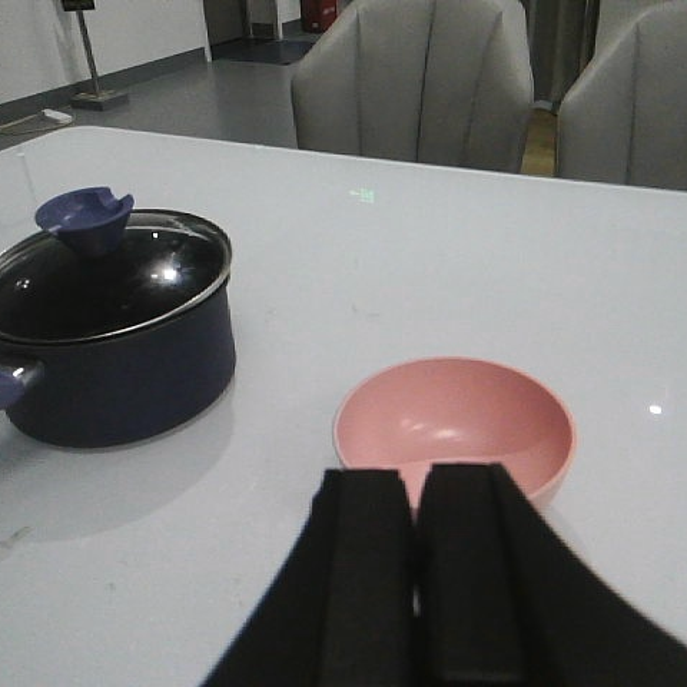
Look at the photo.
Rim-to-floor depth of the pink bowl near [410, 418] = 1.9 inches
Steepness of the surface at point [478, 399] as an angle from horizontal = 63 deg
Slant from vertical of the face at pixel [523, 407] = 17 deg
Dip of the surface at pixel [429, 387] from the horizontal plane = 67 deg
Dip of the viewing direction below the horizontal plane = 32 deg
